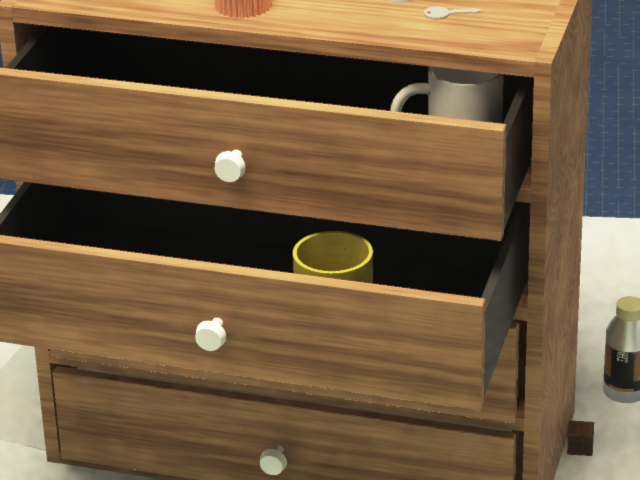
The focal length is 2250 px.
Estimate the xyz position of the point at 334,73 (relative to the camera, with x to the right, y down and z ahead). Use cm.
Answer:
(1.4, -16.2, 219.8)

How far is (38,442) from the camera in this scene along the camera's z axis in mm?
2425

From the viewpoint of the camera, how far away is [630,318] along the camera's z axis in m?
2.414

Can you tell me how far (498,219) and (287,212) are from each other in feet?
0.636

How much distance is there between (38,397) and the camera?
2.496 meters

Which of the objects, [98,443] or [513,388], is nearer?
[513,388]

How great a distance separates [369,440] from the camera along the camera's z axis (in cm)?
224.7

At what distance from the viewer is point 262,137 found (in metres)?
1.992

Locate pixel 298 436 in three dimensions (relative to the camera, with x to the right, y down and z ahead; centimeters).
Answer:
(-2.2, 19.8, 226.9)

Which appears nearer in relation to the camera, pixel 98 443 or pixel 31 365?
pixel 98 443

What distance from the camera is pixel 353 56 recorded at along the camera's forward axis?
6.685 ft

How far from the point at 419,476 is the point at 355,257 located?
310 mm

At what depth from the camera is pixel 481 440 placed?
2.209 meters

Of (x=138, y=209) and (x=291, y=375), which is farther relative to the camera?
(x=138, y=209)

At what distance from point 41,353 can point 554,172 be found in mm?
584

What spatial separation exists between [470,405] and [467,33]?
0.337 meters

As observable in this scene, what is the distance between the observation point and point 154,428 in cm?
231.6
